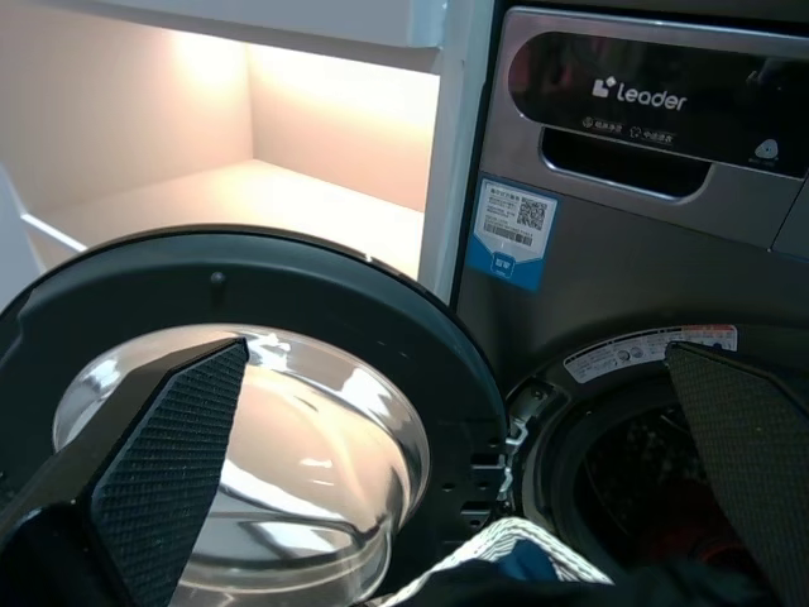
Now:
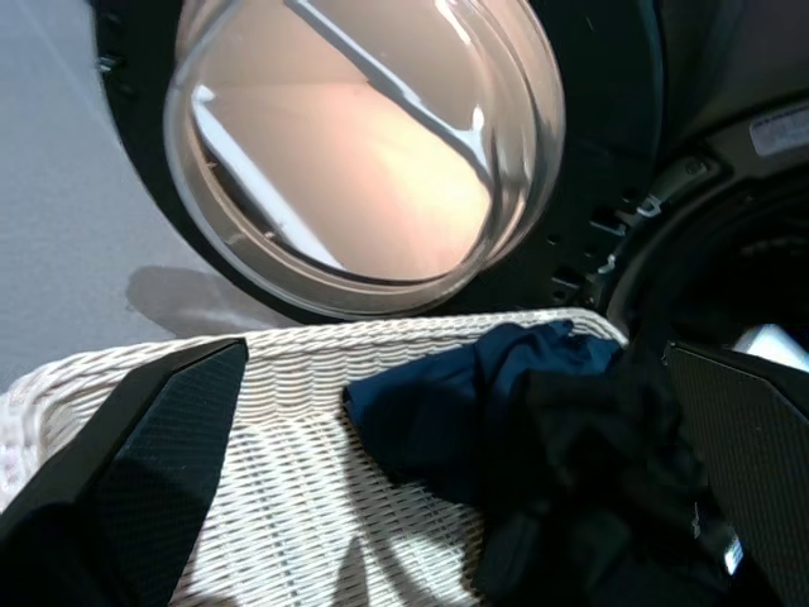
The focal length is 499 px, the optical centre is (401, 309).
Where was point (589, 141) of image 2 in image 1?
[443, 419]
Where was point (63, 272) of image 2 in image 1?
out of view
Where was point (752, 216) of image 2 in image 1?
[598, 423]
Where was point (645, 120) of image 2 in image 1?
[479, 395]
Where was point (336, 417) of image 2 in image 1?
out of view
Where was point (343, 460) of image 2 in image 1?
out of view
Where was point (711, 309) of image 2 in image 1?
[605, 490]
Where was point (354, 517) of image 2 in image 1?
out of view
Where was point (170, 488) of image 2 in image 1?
on the gripper
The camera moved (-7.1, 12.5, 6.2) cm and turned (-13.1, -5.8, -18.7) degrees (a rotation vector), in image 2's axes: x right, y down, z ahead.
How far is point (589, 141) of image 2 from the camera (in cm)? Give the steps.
In image 1: (443, 419)
Lens distortion: small
Without the rotation = (443, 419) rotated by (13.1, 5.8, 18.7) degrees = (473, 321)
Shift in y = 321 - 141 = 180 px
Pixels from centre = 321 - 309 = 12 px
Depth = (focal length · move down - pixels from centre · move ahead) / shift = (499 · 12.5 - 12 · 6.2) / 180 = (6237.5 - 74.4) / 180 = 6163.1 / 180 = 34.2 cm
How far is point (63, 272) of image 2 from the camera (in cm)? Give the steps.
In image 1: out of view, so can't triangulate
Estimated depth ≈ 66.5 cm
